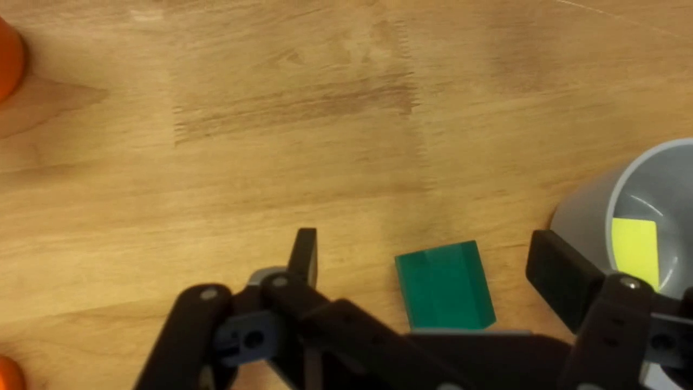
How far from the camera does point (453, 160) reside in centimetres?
21.9

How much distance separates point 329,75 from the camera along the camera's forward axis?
22.4 centimetres

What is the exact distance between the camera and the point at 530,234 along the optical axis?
0.704ft

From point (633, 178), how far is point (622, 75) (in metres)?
0.071

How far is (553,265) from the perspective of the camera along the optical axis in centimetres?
14.2

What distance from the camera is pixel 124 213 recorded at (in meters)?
0.207

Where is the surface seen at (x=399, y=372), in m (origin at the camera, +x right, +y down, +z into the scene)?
(0.010, 0.032, 0.073)

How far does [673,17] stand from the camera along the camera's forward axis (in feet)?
0.786

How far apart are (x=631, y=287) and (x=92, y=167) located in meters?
0.240

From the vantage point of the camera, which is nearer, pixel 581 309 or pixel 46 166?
pixel 581 309

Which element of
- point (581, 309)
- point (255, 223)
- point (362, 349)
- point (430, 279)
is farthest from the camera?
point (255, 223)

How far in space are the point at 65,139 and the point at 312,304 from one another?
0.622ft

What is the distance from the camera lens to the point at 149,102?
0.713ft

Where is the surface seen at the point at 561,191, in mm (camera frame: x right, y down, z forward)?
(118, -3, 219)

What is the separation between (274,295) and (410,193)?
4.85 inches

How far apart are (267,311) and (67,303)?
0.149 metres

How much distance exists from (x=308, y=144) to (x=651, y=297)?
0.161m

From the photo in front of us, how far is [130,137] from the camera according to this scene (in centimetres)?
21.4

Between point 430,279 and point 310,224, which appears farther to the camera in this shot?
point 310,224

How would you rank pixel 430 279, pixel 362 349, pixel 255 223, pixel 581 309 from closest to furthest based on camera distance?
pixel 362 349 < pixel 581 309 < pixel 430 279 < pixel 255 223

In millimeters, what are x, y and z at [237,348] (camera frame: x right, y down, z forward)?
(-31, 43, 112)

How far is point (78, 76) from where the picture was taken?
218 millimetres
